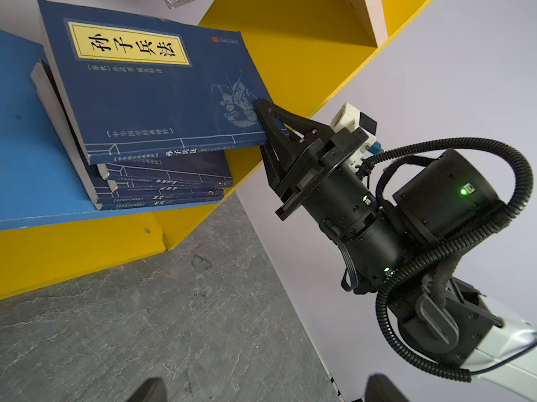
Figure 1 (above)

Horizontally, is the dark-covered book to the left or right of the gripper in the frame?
left
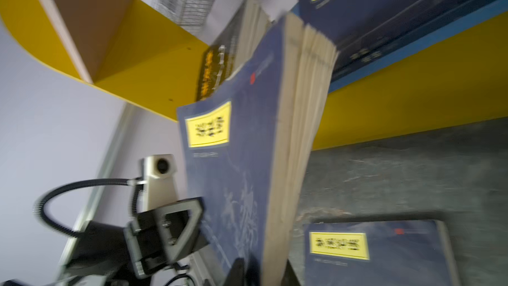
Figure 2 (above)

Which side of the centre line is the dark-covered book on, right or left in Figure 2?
right
